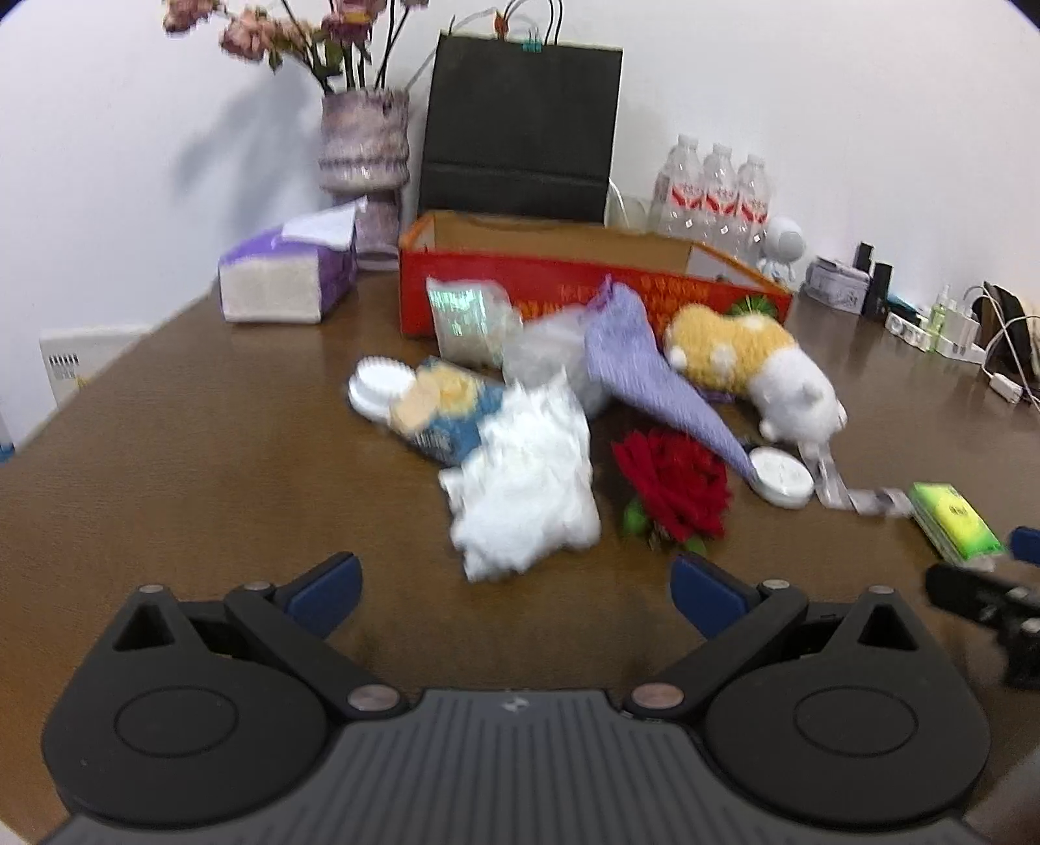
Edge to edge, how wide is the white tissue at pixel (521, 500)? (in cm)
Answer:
6 centimeters
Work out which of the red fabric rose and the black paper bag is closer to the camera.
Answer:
the red fabric rose
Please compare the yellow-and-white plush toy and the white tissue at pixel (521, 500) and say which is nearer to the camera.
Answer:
the white tissue
